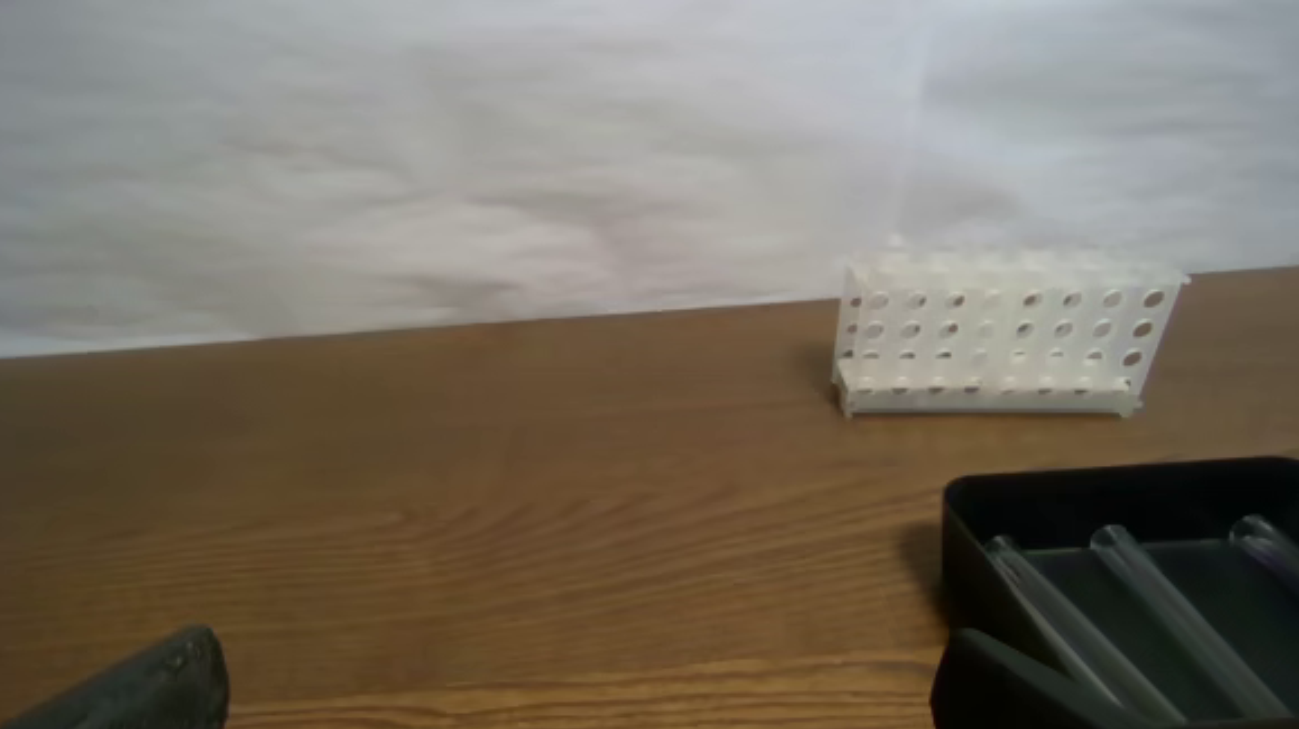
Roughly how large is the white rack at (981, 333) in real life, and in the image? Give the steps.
Actual span ≈ 18.9 cm
Edge pixels: (840, 332), (1161, 334)
Span in pixels = √((1161 − 840)² + (334 − 332)²) = 321 px
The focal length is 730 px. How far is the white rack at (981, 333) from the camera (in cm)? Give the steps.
Depth = focal length × actual span ÷ span in pixels = 730 × 18.9 ÷ 321 = 43.0 cm
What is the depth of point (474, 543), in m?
0.387
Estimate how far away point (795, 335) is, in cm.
58.1
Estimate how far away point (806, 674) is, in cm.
30.0
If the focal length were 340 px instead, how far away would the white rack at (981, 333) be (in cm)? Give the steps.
Depth = focal length × actual span ÷ span in pixels = 340 × 18.9 ÷ 321 = 20.0 cm
